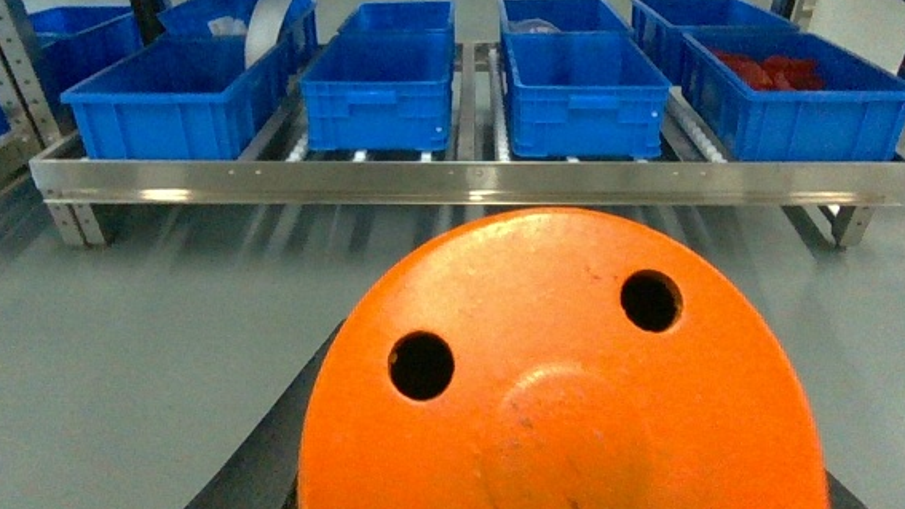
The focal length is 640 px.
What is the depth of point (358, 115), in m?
1.39
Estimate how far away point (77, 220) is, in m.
1.64
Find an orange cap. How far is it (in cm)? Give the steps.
Position in the image: (565, 382)
Endpoints: (320, 369), (794, 369)
Span in the image = 794 − 320 = 474 px
Actual span ≈ 5.6 cm
Distance = focal length × actual span ÷ span in the image = 640 × 5.6 ÷ 474 = 7.6 cm
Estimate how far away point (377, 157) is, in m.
1.46
